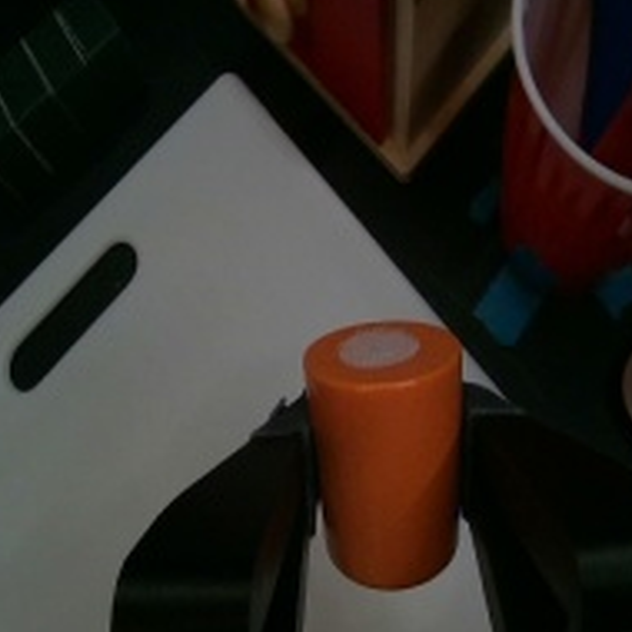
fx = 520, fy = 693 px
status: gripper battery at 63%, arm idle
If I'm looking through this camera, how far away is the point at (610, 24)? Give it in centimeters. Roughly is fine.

around 20 cm

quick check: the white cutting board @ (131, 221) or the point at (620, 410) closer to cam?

the point at (620, 410)

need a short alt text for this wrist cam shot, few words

Gripper above a white cutting board

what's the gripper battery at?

The gripper battery is at 63%.

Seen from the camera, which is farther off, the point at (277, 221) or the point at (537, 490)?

the point at (277, 221)

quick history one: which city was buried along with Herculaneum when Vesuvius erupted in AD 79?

Pompeii was buried in that eruption.

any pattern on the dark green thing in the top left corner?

Yes, it has thin pale lines crossing it like a grid.

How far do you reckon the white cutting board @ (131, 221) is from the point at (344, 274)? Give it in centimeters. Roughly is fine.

around 12 cm

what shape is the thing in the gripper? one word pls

Cylinder

